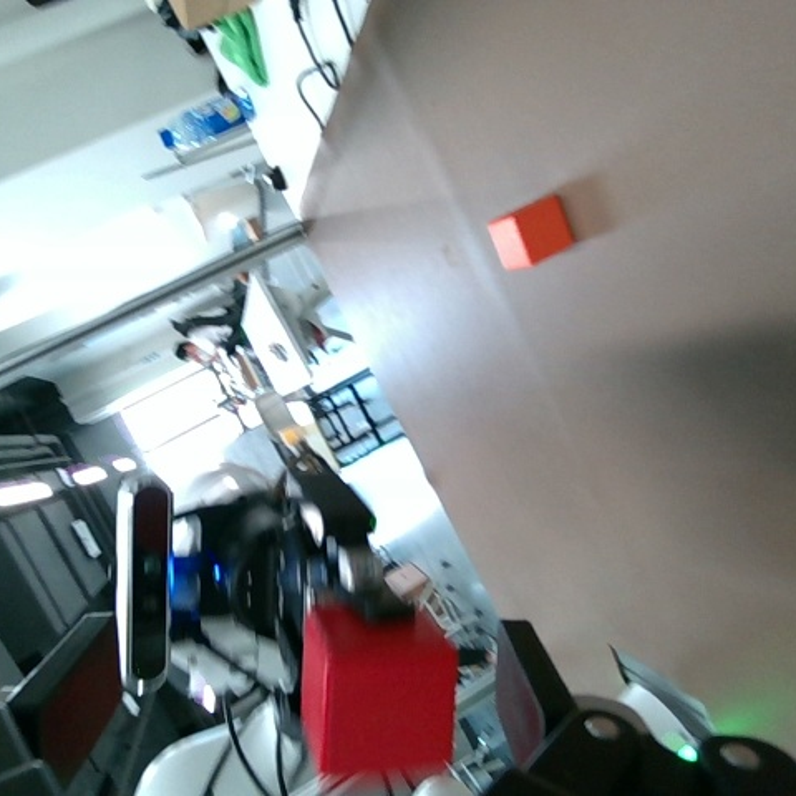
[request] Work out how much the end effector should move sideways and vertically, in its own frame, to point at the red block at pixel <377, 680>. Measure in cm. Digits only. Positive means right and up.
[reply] (+1.9, -5.3)
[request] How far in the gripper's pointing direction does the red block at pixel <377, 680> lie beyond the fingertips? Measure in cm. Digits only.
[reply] 6.9
